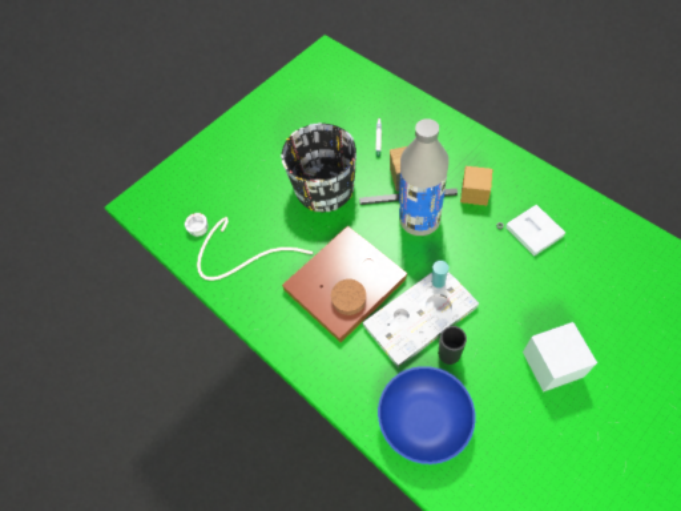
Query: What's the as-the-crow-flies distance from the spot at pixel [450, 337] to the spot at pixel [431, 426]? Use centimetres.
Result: 12.1 centimeters
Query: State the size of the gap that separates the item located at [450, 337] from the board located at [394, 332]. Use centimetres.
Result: 1.1 centimeters
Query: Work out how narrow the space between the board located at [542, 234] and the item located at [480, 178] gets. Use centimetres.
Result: 4.8 centimeters
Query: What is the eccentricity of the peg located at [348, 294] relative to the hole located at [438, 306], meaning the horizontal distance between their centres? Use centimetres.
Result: 12.9 centimeters
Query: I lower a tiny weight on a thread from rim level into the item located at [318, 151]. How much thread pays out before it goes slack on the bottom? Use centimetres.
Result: 8.9 centimeters
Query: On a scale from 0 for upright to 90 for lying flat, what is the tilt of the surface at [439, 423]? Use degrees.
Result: 90 degrees
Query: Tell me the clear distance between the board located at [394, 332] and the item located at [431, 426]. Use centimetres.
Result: 2.3 centimeters
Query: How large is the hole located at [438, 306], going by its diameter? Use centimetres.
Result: 4.0 centimeters
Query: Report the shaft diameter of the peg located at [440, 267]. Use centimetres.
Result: 2.2 centimeters
